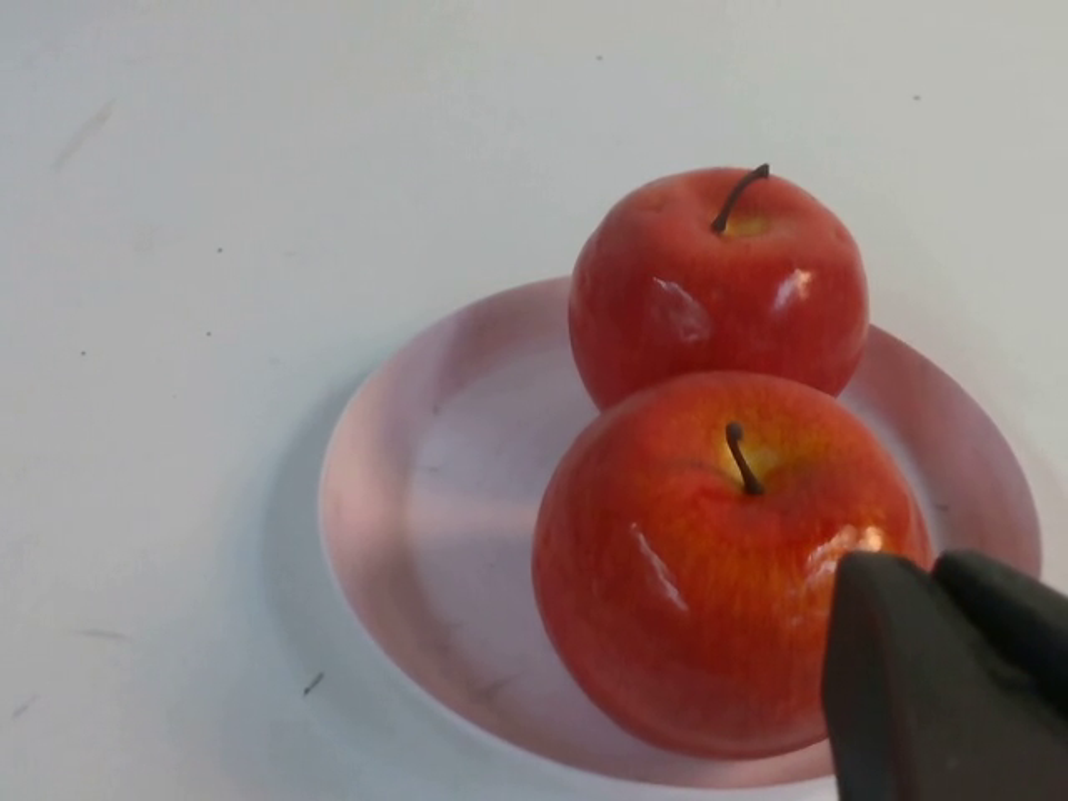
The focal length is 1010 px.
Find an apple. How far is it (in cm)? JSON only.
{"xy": [691, 541], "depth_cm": 18.2}
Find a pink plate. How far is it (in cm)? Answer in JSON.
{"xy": [451, 441], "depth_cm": 29.6}
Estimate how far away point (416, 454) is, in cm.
28.7
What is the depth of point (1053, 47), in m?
0.519
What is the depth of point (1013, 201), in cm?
40.7
